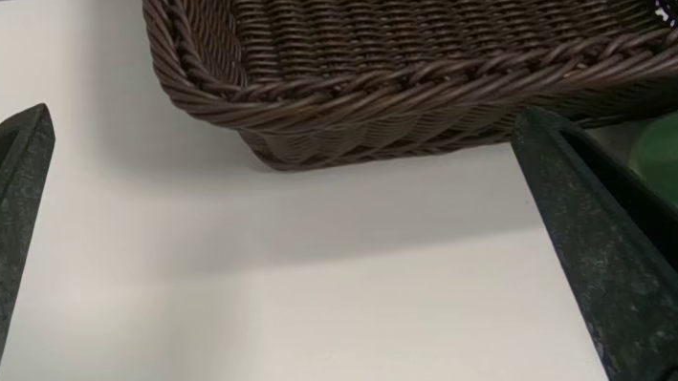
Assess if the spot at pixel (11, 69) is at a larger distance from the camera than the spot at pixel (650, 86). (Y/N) Y
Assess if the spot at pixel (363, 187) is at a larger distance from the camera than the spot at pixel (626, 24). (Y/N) N
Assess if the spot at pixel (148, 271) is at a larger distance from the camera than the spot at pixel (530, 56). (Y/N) Y
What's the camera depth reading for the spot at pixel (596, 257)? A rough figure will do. 10 cm
